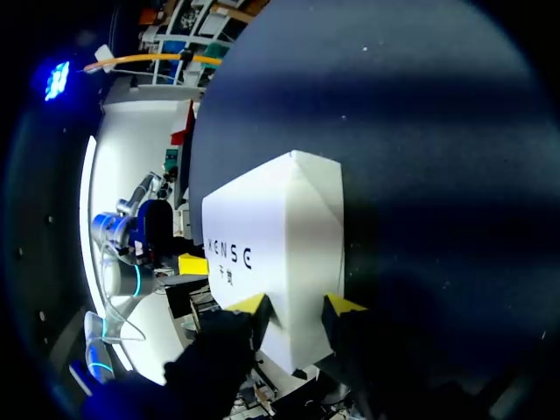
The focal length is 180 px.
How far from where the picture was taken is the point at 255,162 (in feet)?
0.682

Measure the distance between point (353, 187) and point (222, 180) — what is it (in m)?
0.263

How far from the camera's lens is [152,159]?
2219 millimetres

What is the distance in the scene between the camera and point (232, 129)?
270mm

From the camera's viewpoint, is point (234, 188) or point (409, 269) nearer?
point (409, 269)

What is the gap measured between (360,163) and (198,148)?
616mm

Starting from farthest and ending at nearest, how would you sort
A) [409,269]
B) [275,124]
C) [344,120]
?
1. [275,124]
2. [344,120]
3. [409,269]

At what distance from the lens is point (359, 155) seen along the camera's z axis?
0.105 m

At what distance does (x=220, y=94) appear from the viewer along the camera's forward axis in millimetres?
357

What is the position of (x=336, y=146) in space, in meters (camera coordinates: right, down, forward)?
(0.031, -0.054, 0.118)

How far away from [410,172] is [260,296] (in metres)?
0.109

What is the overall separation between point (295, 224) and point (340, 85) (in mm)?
112

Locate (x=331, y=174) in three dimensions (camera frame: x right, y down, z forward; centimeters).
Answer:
(2.4, -3.1, 11.0)

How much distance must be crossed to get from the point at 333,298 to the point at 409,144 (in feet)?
0.314

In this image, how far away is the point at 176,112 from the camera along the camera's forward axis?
40.33 inches

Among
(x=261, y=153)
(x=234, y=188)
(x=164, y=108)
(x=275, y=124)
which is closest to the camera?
(x=234, y=188)

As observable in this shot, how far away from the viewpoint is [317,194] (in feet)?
0.340

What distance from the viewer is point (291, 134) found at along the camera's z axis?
0.153 m

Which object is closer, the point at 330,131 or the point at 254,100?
the point at 330,131

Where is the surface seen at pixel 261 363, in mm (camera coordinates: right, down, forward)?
(-486, 2168, 2215)

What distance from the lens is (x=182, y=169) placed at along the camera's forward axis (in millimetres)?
1103

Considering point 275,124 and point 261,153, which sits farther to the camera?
point 261,153

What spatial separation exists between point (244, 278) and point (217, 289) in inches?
4.22
